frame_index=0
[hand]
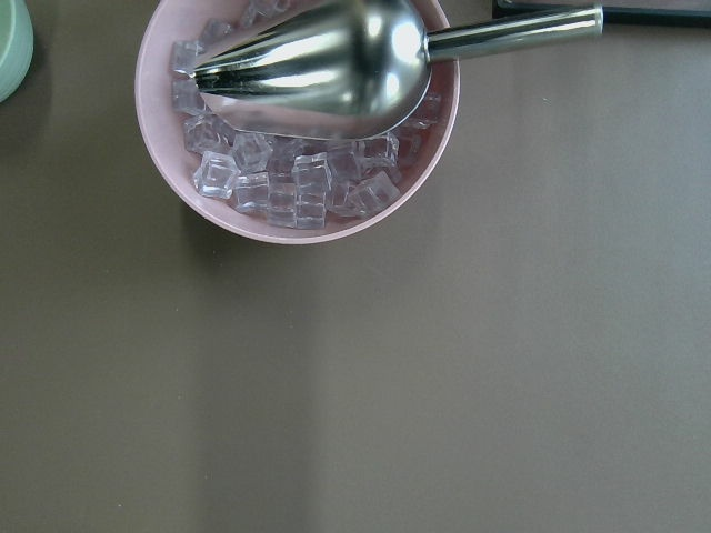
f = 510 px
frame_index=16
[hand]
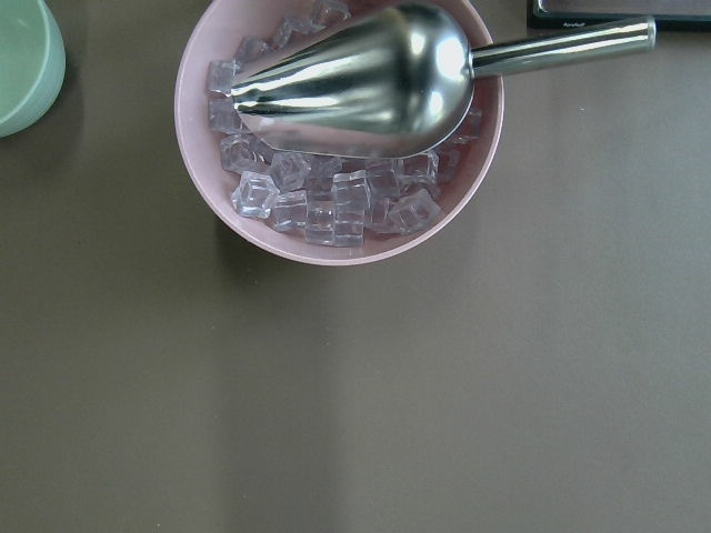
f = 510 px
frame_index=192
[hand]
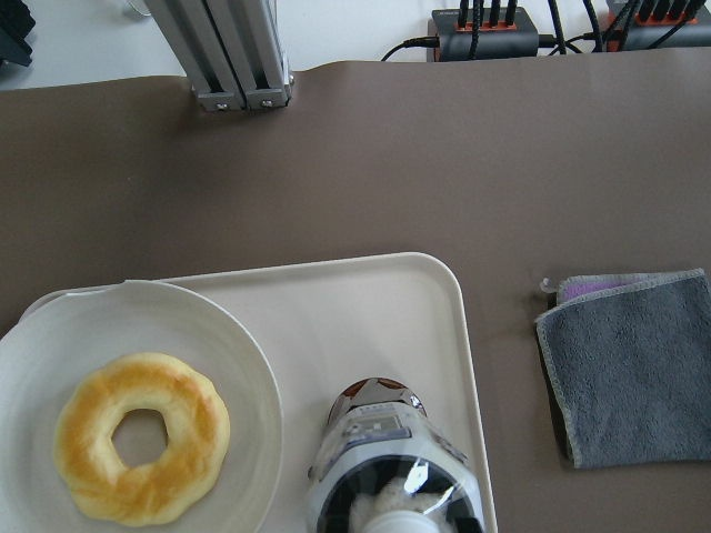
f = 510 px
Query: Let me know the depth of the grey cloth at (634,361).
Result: about 350 mm
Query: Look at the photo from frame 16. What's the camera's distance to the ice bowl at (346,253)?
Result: about 323 mm
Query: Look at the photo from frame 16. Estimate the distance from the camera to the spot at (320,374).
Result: about 395 mm
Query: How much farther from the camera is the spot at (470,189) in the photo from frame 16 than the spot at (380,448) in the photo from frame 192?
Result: 106 mm
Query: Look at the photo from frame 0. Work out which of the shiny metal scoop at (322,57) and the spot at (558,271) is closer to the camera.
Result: the shiny metal scoop at (322,57)
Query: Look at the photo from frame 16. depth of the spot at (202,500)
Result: about 394 mm
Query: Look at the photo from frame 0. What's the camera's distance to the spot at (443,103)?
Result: about 321 mm
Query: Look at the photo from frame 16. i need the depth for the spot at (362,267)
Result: about 397 mm
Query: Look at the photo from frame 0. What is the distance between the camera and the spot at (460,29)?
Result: about 290 mm
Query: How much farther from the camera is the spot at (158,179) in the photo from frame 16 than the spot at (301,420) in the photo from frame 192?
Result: 61 mm
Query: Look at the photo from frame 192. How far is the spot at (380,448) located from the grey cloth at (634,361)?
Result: about 239 mm
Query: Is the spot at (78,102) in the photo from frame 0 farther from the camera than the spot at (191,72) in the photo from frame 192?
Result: yes
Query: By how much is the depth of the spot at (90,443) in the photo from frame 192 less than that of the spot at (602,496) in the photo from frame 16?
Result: 68 mm
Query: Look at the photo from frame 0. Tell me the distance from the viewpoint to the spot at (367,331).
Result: about 397 mm
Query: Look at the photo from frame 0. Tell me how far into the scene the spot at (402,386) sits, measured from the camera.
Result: about 394 mm
